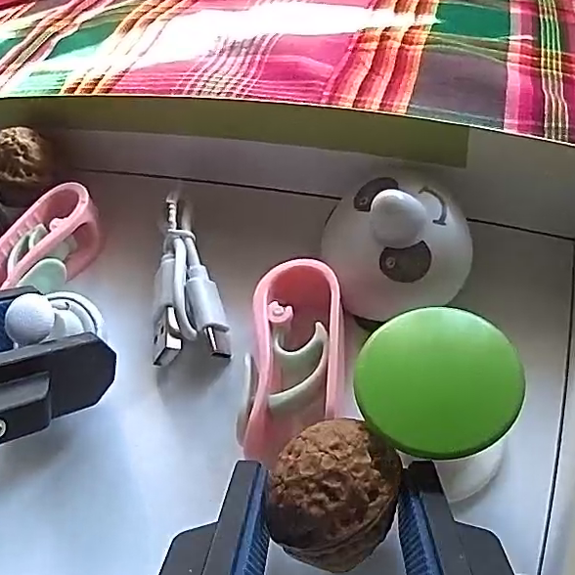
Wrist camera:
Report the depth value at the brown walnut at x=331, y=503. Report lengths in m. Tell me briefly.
That's 0.103 m.
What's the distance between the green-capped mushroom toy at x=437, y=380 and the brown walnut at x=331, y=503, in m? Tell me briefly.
~0.031 m
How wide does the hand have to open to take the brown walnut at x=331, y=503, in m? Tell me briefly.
0.025 m, roughly.
